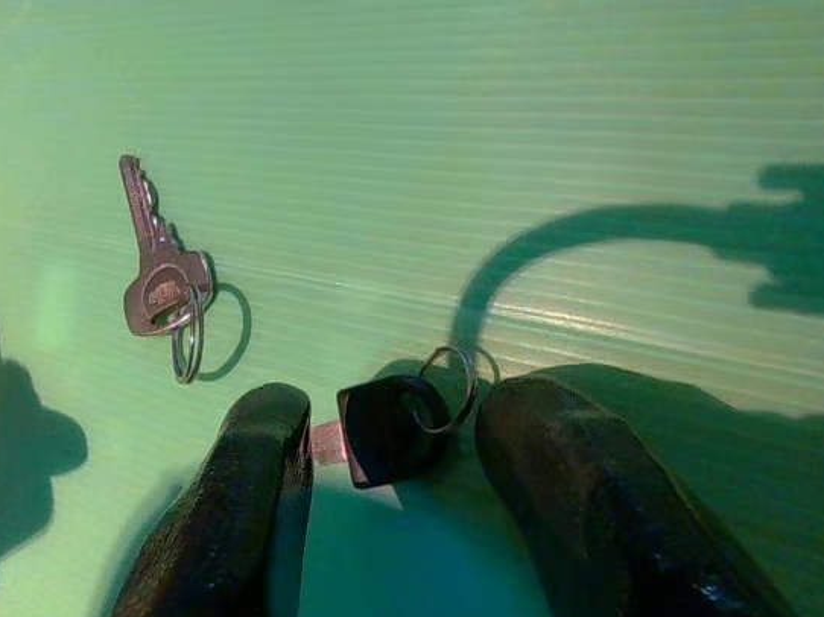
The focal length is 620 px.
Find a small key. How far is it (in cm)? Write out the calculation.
Pixel: (379, 436)
Edges: (368, 383), (392, 481)
Size in pixels = sqrt((392 - 368)^2 + (481 - 383)^2) = 101 px
Actual size ≈ 1.8 cm
Distance = focal length * actual size / size in pixels = 620 * 1.8 / 101 = 11.0 cm
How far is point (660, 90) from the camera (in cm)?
9.8
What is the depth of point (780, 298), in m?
0.088
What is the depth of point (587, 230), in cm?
10.3
